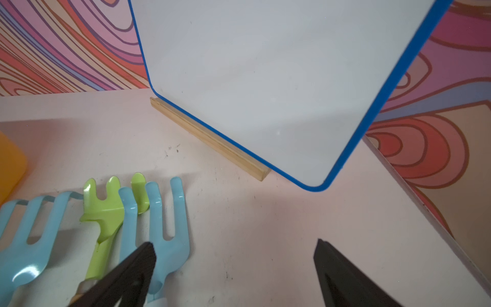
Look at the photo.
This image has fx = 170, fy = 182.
[INFO] shift to point the fingers at the light blue rakes seen at column 171, row 252 (centimeters; positive means left and up): [7, -7]
[INFO] tool tip to the light blue rakes seen at column 171, row 252 along axis (centimeters): 5
